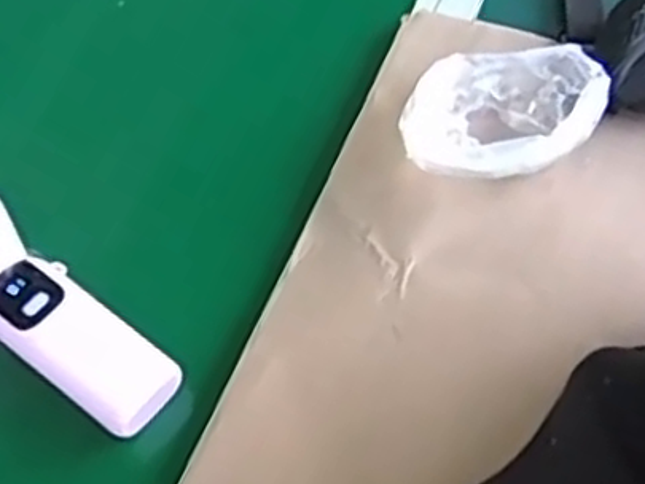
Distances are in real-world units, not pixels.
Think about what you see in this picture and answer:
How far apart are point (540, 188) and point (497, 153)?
0.133ft

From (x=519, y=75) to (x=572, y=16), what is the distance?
9.1 centimetres

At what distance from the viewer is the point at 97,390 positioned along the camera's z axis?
51.0cm

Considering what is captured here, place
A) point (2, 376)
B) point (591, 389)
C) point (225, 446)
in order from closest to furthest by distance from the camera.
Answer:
point (591, 389) → point (225, 446) → point (2, 376)

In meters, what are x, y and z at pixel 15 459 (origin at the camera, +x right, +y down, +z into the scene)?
(-0.146, 0.104, 0.517)

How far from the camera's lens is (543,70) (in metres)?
0.564

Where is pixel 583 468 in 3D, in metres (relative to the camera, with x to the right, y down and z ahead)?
(0.105, 0.092, 0.404)

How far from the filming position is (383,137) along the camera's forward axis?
0.574 metres

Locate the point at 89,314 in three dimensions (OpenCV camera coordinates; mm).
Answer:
(-114, 36, 526)

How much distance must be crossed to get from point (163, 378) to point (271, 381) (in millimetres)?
55

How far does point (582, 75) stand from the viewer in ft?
1.820

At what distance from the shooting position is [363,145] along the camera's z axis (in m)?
0.572

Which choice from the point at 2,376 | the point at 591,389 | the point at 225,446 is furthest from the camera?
the point at 2,376

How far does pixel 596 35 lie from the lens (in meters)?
0.620

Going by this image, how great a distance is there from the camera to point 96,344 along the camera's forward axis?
51.9 centimetres

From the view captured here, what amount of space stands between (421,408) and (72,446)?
0.570 ft

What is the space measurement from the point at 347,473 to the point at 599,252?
17.2cm

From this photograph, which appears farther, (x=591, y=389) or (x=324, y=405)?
(x=324, y=405)

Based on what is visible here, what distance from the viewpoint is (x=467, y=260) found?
0.524 m

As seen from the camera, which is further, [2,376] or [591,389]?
[2,376]

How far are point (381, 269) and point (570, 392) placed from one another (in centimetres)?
13.1

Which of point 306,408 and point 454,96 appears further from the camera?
point 454,96

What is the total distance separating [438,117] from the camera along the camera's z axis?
1.792 feet
